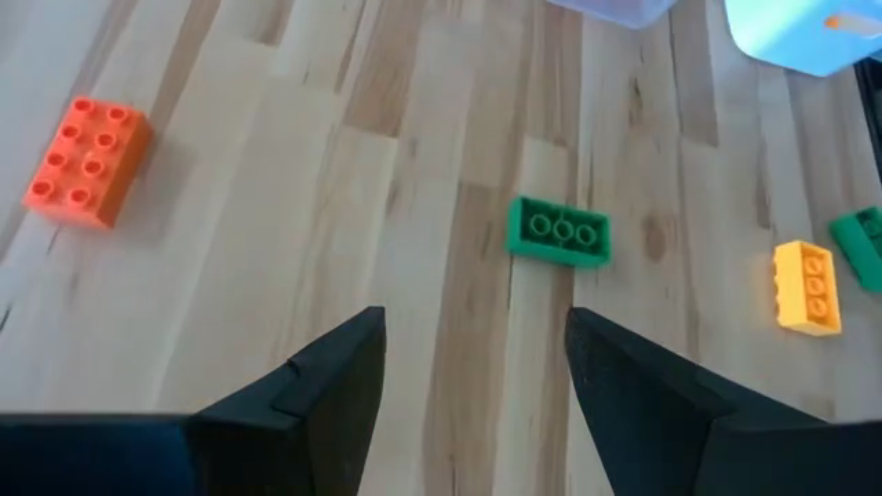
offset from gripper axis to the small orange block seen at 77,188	18.9 cm to the left, 1.1 cm up
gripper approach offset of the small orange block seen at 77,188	11.6 cm
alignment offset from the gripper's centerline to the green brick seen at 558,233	6.4 cm to the right, 3.2 cm down
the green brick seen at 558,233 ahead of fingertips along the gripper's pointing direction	18.1 cm
